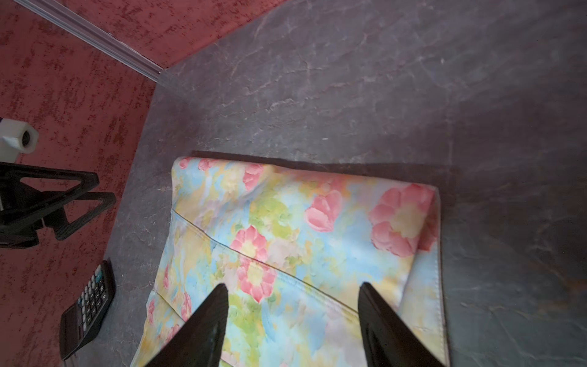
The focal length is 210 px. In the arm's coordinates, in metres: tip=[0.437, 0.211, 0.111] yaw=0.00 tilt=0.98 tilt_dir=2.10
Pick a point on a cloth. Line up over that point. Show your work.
Cloth: pixel (285, 222)
Going straight down, the gripper lands at: (357, 281)
Error right in the image: about -0.057 m
Error up in the image: about 0.045 m
Image right, in the arm's axes = (cos(yaw), sin(yaw)) = (cos(0.00), sin(0.00)) = (1.000, 0.000)
Image up, in the arm's axes = (-sin(yaw), cos(yaw)) = (0.000, 1.000)
Move = error right * image right + error up * image up = -0.057 * (1.000, 0.000) + 0.045 * (0.000, 1.000) = (-0.057, 0.045) m
Target = tip + move = (0.437, 0.211) + (-0.057, 0.045) = (0.380, 0.256) m
Length of the move = sqrt((-0.057)^2 + 0.045^2) = 0.073 m
Lined up before the move (within 0.02 m)? 0.073 >= 0.02, so no
